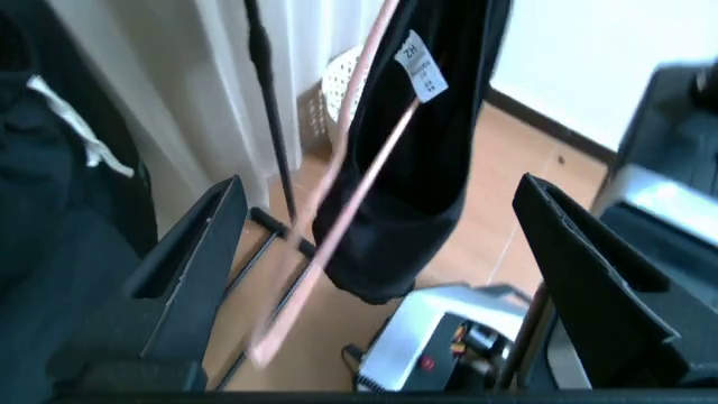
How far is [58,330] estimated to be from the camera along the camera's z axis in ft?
1.013

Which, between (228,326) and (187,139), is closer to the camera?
(187,139)

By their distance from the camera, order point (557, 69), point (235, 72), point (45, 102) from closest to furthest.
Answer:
point (45, 102) → point (235, 72) → point (557, 69)

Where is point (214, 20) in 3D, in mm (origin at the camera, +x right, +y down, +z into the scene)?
(-251, -325, 649)

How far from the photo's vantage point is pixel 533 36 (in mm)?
1340

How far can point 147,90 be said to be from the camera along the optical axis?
66.7cm

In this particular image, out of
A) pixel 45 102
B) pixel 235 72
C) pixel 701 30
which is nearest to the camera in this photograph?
pixel 45 102

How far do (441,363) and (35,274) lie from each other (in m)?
0.837

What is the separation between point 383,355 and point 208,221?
842 mm

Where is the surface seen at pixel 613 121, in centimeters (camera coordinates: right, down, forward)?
(101.2, -31.5, 141.6)

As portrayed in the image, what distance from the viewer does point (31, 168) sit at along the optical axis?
0.927 feet

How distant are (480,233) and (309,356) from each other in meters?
0.745

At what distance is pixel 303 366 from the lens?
3.544 feet

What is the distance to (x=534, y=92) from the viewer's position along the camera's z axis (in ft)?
4.936

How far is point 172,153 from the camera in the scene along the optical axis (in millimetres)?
752

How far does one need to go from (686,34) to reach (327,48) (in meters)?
1.089

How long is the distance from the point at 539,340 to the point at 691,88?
37.1 centimetres

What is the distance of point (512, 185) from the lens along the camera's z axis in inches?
57.54

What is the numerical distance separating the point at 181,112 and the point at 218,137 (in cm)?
12.8

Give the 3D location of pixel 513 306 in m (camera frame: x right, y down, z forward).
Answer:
(0.423, 0.281, 0.972)

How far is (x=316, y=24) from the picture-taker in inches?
38.94

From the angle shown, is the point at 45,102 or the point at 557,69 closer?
the point at 45,102

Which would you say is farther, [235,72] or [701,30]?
[701,30]
